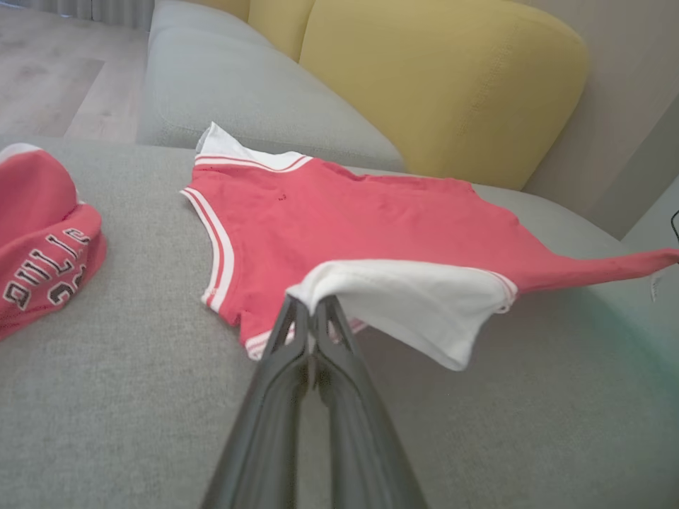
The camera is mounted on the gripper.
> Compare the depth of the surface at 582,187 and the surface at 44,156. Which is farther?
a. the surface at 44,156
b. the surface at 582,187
b
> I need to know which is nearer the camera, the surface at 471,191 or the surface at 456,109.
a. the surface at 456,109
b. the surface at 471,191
b
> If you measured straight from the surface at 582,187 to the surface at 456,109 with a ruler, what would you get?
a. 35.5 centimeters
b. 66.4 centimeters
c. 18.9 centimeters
a
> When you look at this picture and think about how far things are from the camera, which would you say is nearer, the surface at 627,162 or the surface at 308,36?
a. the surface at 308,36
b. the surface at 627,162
b
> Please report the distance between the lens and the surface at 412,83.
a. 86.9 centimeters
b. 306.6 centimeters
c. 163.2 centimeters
a
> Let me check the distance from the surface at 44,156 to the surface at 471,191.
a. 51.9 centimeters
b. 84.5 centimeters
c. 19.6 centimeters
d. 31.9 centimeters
a
